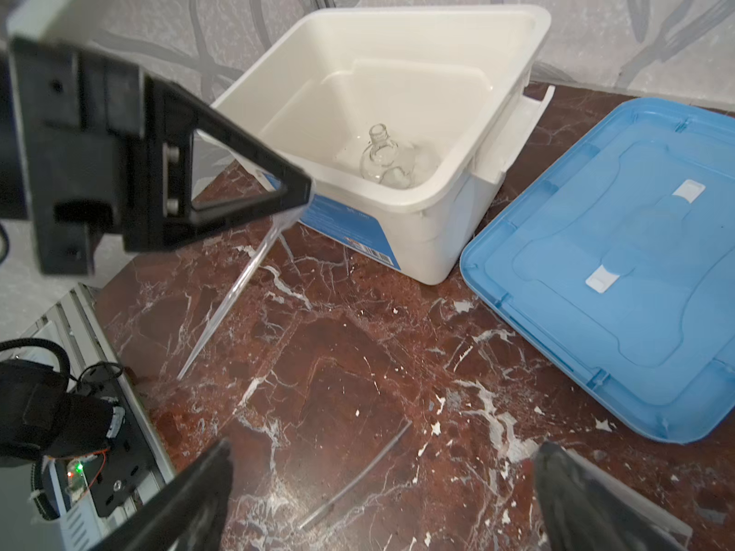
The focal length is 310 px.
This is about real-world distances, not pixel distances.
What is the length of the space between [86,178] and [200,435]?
0.365 m

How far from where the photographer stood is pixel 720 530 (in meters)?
0.211

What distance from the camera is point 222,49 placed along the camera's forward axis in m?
0.611

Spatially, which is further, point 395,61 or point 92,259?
point 395,61

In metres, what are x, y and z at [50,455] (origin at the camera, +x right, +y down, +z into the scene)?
(-0.348, 0.185, 0.352)

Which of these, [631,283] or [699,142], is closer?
[631,283]

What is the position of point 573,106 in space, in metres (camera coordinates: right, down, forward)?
(0.296, -0.226, 0.435)

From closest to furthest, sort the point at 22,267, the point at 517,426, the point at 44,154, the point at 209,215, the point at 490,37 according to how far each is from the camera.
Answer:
the point at 44,154 < the point at 209,215 < the point at 517,426 < the point at 490,37 < the point at 22,267

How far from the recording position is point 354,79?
462 mm

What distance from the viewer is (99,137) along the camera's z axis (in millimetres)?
97

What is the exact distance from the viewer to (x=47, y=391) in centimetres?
33.6

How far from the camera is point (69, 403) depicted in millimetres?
365

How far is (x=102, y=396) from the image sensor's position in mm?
438

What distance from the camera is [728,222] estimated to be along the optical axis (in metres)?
0.296

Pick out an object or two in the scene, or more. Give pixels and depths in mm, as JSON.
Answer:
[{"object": "loose rod", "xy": [355, 481], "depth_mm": 300}]

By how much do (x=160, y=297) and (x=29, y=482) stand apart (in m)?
0.263

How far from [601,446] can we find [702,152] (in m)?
0.332

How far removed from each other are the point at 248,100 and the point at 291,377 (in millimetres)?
330
